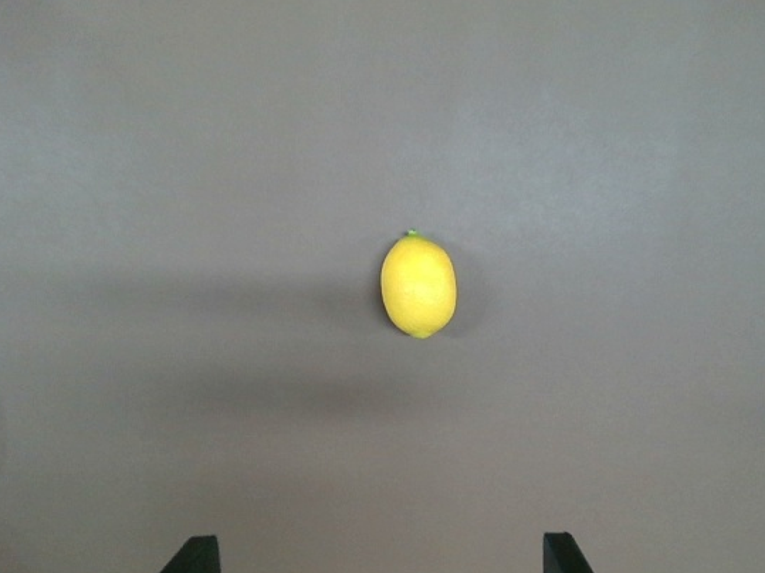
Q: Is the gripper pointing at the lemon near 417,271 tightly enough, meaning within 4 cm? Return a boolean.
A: False
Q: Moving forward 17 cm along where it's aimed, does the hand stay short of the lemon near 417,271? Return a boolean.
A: True
